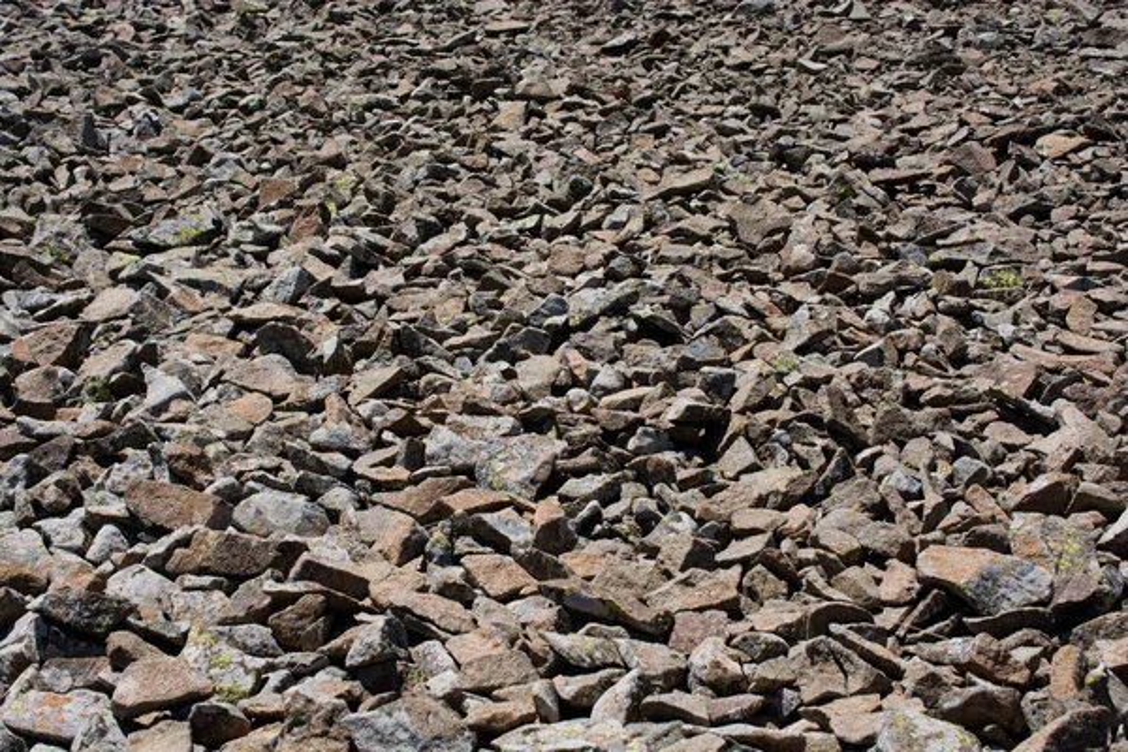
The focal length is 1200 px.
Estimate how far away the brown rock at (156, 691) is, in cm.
468.4
